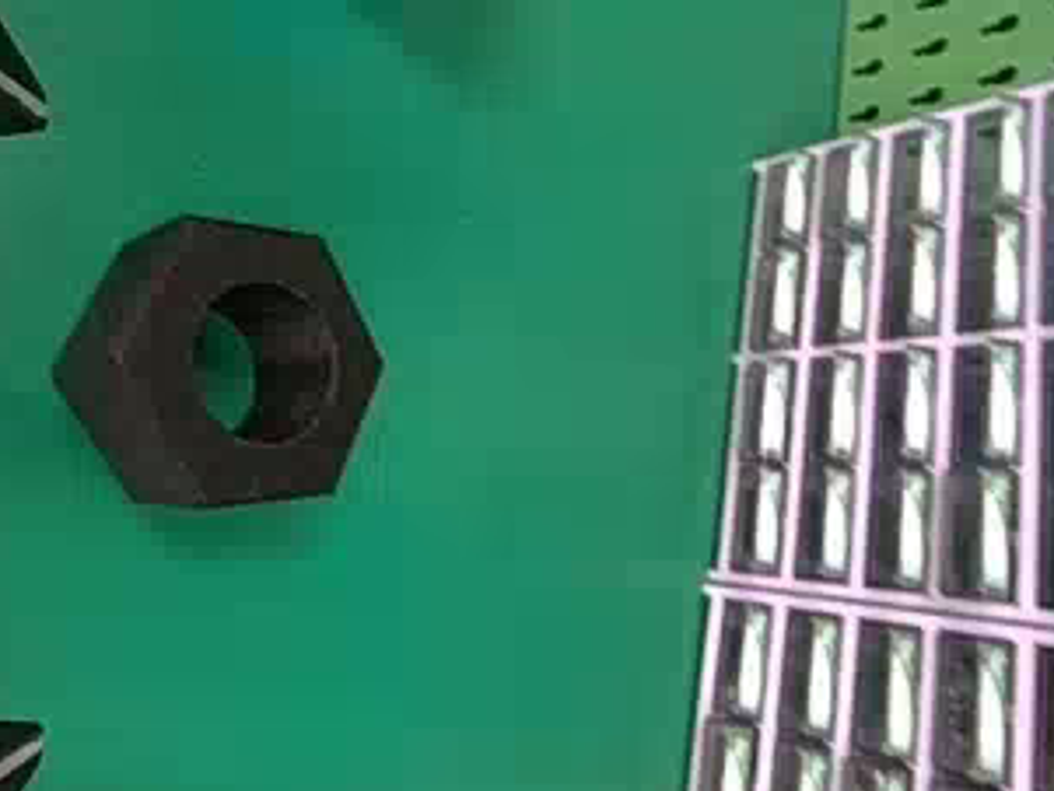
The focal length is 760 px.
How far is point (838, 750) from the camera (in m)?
0.440
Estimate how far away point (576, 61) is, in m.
0.428
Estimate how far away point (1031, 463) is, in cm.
41.1
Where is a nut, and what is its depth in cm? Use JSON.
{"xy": [124, 376], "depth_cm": 20.2}
